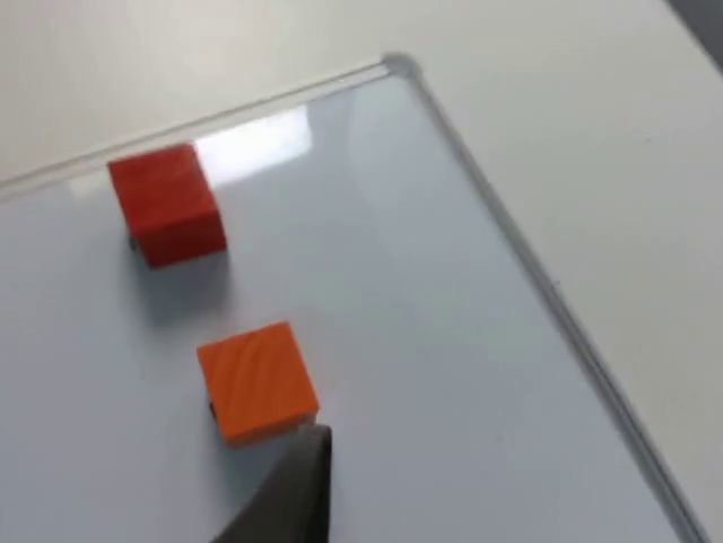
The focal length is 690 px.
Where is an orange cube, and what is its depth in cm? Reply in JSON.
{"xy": [258, 378], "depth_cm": 34.5}
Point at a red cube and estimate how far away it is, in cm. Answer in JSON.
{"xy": [168, 204], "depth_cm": 37.9}
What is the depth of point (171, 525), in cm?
36.4
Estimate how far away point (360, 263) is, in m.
0.437
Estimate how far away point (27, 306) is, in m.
0.400
